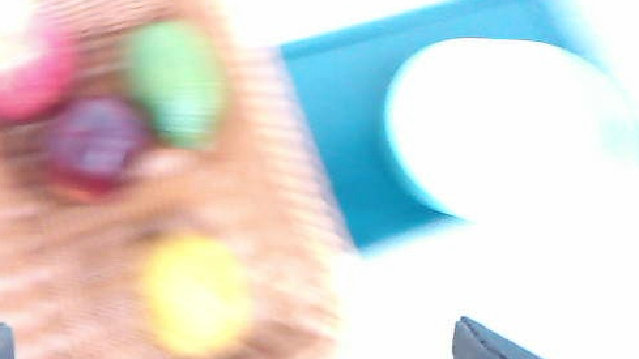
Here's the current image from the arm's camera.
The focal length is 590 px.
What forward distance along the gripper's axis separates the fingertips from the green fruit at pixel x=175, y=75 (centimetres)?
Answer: 24.4
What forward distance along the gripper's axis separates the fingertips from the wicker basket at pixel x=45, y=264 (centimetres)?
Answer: 21.8
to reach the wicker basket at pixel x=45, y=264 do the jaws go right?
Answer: no
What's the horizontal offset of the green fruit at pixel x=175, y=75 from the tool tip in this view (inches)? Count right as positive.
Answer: -1.4
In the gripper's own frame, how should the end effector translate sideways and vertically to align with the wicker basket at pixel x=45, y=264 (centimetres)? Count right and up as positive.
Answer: [-11.7, -9.5]
